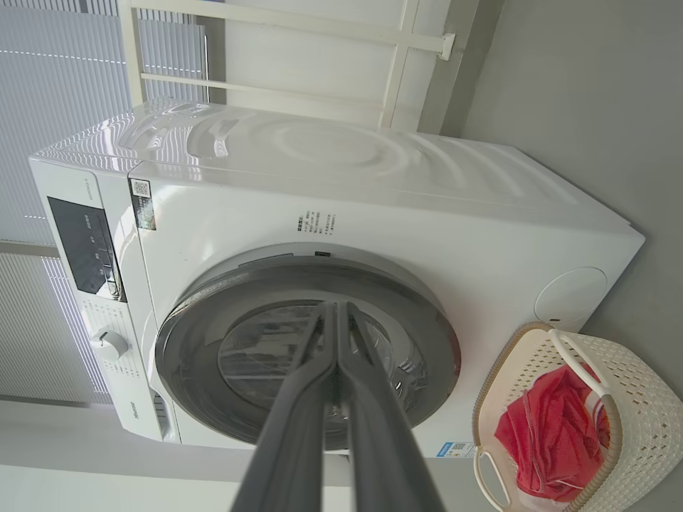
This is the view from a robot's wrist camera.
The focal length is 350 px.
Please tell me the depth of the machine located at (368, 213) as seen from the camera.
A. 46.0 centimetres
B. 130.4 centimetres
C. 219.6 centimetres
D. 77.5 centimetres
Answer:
A. 46.0 centimetres
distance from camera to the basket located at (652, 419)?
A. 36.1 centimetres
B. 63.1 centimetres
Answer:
A. 36.1 centimetres
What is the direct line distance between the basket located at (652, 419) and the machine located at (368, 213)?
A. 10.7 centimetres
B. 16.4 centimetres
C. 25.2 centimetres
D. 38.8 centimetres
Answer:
D. 38.8 centimetres
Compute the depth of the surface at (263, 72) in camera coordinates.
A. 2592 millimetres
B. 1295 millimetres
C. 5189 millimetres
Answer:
B. 1295 millimetres
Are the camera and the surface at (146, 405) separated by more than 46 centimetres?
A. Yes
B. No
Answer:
A. Yes
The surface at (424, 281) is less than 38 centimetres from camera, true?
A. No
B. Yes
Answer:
A. No
